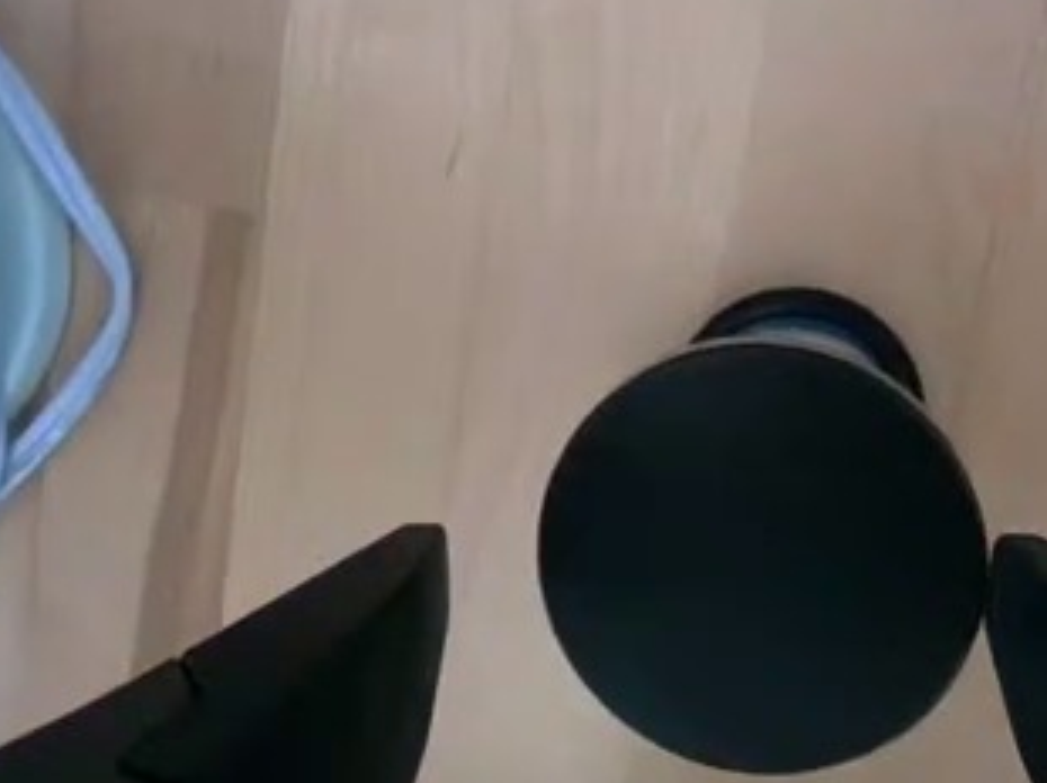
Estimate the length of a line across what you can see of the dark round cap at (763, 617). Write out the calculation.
True span ≈ 4.3 cm
Edges: (763, 342), (763, 771)
Apparent span = 771 - 342 = 429 px
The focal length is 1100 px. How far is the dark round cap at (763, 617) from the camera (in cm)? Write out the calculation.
Depth = focal length * true span / apparent span = 1100 * 4.3 / 429 = 11.0 cm
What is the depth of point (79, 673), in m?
0.249
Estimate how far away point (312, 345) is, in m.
0.226
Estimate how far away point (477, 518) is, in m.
0.224
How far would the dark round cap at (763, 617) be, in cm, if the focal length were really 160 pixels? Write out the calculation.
Depth = focal length * true span / apparent span = 160 * 4.3 / 429 = 1.6 cm
